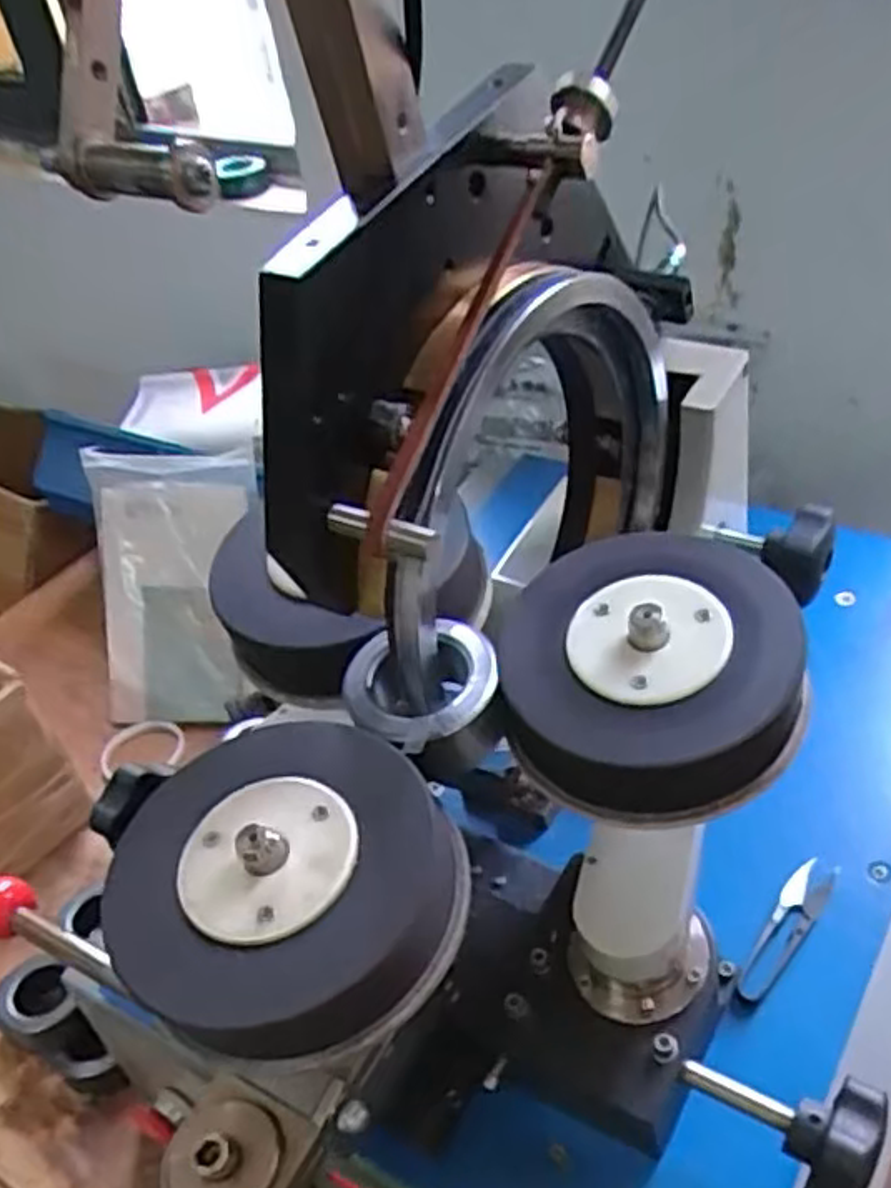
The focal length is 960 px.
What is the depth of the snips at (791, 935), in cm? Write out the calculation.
Endpoints: (821, 861), (744, 1010)
Physical size ≈ 9.9 cm
Apparent size = sqrt((821 - 744)^2 + (1010 - 861)^2) = 168 px
Depth = focal length * physical size / apparent size = 960 * 9.9 / 168 = 56.6 cm
